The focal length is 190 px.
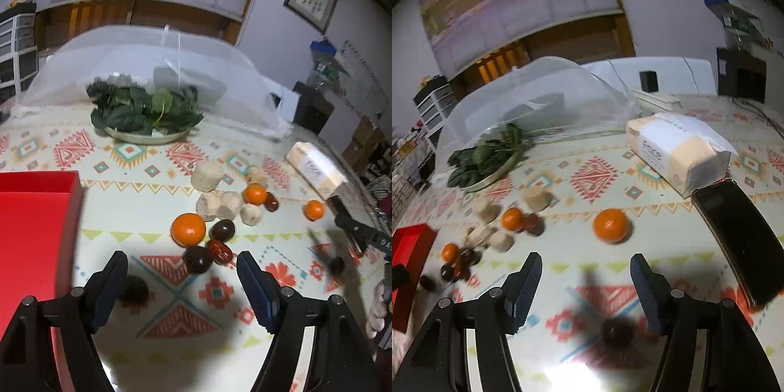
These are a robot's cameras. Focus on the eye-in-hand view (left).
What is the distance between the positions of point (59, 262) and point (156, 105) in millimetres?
261

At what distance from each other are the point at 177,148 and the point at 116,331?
270 millimetres

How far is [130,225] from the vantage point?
18.6 centimetres

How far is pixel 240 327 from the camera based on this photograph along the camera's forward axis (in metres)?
0.145

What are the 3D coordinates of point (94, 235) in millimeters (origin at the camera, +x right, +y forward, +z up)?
(-102, 165, -39)

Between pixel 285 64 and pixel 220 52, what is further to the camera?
pixel 285 64

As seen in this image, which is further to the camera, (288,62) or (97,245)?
(288,62)

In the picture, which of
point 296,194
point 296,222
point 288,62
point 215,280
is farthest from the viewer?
point 288,62

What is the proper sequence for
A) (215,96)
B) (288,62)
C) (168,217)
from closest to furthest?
1. (168,217)
2. (215,96)
3. (288,62)

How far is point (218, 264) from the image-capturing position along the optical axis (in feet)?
0.612

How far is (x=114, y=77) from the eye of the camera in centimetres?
41.5

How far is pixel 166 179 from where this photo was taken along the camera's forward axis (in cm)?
24.7

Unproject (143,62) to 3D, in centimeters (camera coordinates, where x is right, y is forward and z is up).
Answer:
(-13.3, 39.4, 36.1)

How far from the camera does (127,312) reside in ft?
0.422

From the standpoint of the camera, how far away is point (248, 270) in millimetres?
93

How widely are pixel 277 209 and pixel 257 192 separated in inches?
1.85

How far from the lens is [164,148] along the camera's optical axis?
29.3 cm

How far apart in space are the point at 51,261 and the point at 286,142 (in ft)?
1.953

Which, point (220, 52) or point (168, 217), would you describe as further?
point (220, 52)

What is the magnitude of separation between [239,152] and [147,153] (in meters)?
0.184

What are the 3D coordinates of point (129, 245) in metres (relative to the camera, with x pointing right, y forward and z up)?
(-0.065, 0.172, -0.049)

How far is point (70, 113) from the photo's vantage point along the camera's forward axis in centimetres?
29.8

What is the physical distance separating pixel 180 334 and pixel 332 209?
0.390m
